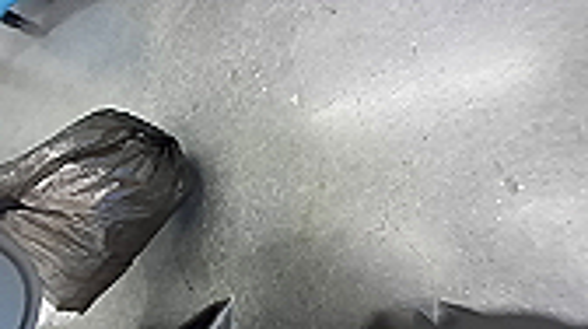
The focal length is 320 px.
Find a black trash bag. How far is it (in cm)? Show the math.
Pixel: (96, 190)
Edges: (55, 137), (135, 253)
Apparent span = sqrt((135 - 55)^2 + (253 - 137)^2) = 141 px
Actual span ≈ 21.8 cm
Distance from the camera = focal length * actual span / apparent span = 320 * 21.8 / 141 = 49.5 cm
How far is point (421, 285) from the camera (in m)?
0.430
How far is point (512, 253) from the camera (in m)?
0.386
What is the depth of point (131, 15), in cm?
94.8
